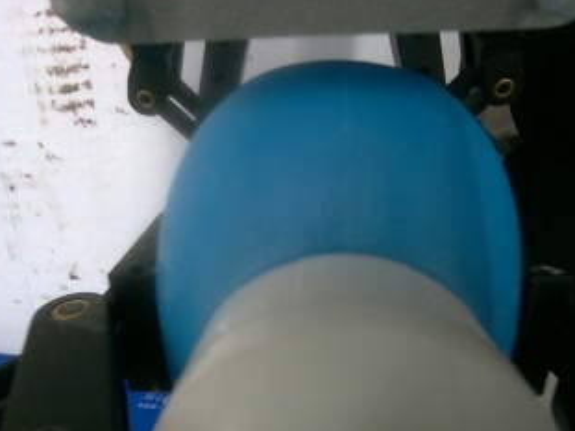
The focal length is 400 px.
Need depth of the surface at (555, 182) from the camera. Approximately 36.6 centimetres.
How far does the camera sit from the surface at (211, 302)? Approximately 7.5 centimetres.
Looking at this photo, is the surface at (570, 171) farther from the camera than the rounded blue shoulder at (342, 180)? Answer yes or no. Yes.
